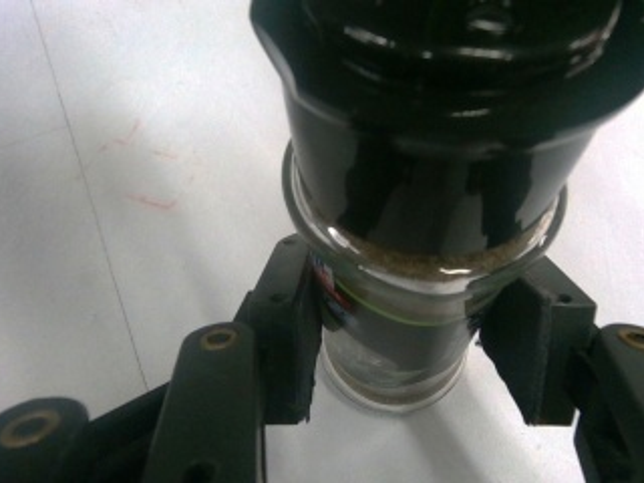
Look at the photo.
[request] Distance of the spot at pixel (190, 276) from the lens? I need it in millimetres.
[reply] Roughly 147 mm from the viewpoint.
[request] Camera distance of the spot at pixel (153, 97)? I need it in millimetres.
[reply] Somewhere near 198 mm.
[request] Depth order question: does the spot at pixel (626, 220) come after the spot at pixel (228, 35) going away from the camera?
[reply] no
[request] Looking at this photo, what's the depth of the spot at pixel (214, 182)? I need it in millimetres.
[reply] Around 169 mm.
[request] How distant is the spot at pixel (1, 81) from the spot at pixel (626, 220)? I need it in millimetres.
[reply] I'd say 268 mm.
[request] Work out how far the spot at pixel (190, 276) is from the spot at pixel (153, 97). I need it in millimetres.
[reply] Somewhere around 96 mm.
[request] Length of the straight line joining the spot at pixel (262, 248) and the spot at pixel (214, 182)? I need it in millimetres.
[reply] That's roughly 37 mm.
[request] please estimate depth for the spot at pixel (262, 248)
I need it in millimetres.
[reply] About 151 mm.
